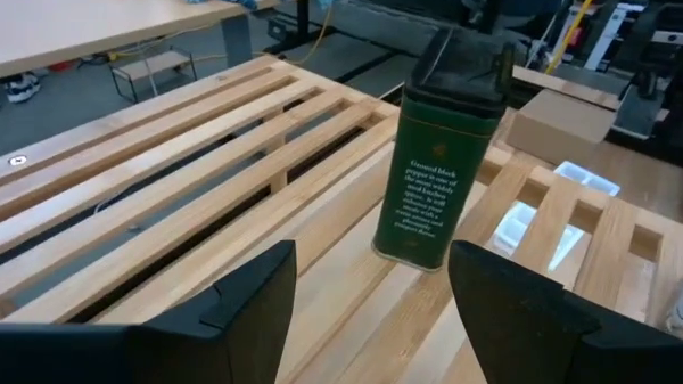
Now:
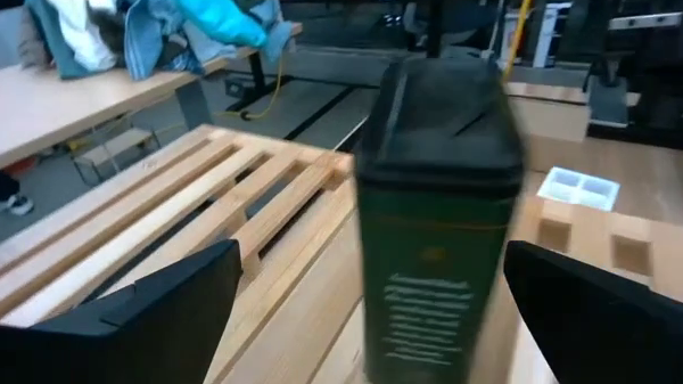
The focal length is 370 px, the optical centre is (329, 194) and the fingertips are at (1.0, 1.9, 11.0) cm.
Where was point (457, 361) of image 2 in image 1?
[438, 234]
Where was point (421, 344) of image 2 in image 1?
[419, 217]
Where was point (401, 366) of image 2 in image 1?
[401, 235]
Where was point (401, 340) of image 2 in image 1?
[406, 212]
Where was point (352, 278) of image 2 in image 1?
[375, 187]
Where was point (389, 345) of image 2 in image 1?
[398, 216]
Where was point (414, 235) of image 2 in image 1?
[431, 135]
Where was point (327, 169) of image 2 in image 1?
[368, 110]
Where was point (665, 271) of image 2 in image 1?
[605, 230]
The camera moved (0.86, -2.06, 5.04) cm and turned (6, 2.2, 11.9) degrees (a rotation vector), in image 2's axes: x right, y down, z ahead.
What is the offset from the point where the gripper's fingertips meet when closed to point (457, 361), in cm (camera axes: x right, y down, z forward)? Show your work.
In image 1: (438, 234)
Lens distortion: small
Corrected for the turn = (438, 234) rotated by (-6, -2.2, -11.9) degrees = (434, 251)
Disparity in y = 251 - 361 = -110 px
Pixels from centre = 251 - 194 = 57 px
Depth = (focal length * move down - pixels from centre * move ahead) / disparity = (370 * (-2.06) - 57 * 5.04) / (-110) = (-762.2 - 287.28) / (-110) = -1049.48 / (-110) = 9.5 cm
Right of the camera = (x - centre x) * depth / focal length = (457 - 329) * 9.5 / 370 = 3.3 cm
Down from the camera = (y - centre y) * depth / focal length = (361 - 194) * 9.5 / 370 = 4.3 cm
From the fingertips = (right, down, depth) - fingertips = (3.3, 4.3, 9.5) - (1.0, 1.9, 11.0) = (2.3, 2.4, -1.5) cm
If I closed now, would that point be between the fingertips? no
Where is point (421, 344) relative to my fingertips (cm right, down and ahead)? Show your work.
In image 1: (419, 217)
Lens distortion: small
Corrected for the turn = (419, 217) rotated by (-6, -2.2, -11.9) degrees = (412, 238)
Disparity in y = 238 - 344 = -106 px
Pixels from centre = 238 - 194 = 44 px
Depth = (focal length * move down - pixels from centre * move ahead) / disparity = (370 * (-2.06) - 44 * 5.04) / (-106) = (-762.2 - 221.76) / (-106) = -983.96 / (-106) = 9.3 cm
Right of the camera = (x - centre x) * depth / focal length = (421 - 329) * 9.3 / 370 = 2.3 cm
Down from the camera = (y - centre y) * depth / focal length = (344 - 194) * 9.3 / 370 = 3.8 cm
From the fingertips = (right, down, depth) - fingertips = (2.3, 3.8, 9.3) - (1.0, 1.9, 11.0) = (1.3, 1.9, -1.7) cm
If I closed now, would that point be between the fingertips? maybe
